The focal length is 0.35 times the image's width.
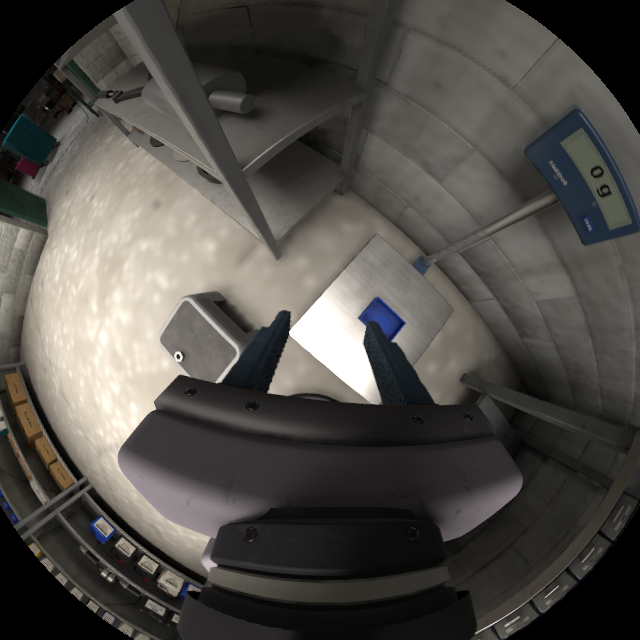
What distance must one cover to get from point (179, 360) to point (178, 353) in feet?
0.08

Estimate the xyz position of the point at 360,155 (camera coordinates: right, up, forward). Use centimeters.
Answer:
(14.3, 58.1, 63.0)

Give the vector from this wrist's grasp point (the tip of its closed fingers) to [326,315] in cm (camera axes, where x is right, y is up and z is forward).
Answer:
(1.6, 2.3, 58.4)

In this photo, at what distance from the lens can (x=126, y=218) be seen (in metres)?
0.84

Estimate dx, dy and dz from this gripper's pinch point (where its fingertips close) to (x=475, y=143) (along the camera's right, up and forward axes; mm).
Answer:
(345, 408, 94)

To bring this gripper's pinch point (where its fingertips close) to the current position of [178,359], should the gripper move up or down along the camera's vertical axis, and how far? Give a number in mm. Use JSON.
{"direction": "down", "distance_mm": 123}

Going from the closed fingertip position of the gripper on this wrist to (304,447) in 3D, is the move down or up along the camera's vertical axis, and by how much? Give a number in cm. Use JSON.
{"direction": "down", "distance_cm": 2.8}

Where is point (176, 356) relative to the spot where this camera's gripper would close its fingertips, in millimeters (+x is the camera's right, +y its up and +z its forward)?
(-483, -114, 418)

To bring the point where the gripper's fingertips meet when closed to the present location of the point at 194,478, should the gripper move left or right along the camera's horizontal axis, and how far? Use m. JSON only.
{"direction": "left", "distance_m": 0.038}

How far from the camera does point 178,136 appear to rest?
314 millimetres

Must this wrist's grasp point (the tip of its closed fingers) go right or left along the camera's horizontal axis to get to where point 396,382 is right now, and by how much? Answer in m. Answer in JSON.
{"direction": "right", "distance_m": 0.034}

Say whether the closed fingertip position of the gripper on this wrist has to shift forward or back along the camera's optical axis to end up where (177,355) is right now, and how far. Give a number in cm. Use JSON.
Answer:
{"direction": "forward", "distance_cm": 42.2}

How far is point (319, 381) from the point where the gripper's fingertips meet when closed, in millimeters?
706

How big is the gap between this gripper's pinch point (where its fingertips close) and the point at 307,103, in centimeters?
49.2

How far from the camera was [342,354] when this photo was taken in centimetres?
79.4

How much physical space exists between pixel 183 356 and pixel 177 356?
0.03m

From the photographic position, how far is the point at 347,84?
0.32 m

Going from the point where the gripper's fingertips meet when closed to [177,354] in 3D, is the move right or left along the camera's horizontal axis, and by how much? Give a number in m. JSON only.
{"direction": "left", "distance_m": 0.479}

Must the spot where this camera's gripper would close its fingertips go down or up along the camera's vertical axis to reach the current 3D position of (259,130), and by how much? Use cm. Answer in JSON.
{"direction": "up", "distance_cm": 38.4}
